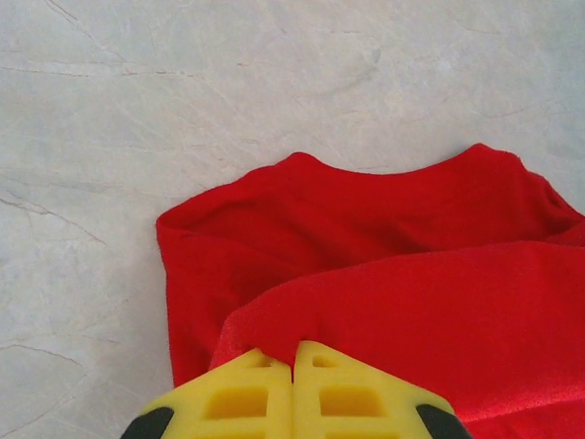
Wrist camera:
shallower of the surface at 71,405 and the surface at 207,121: the surface at 71,405
the red t-shirt near 375,236 camera range: 22.7 cm
distance between the surface at 245,68 and the red t-shirt near 375,236: 12.2 cm
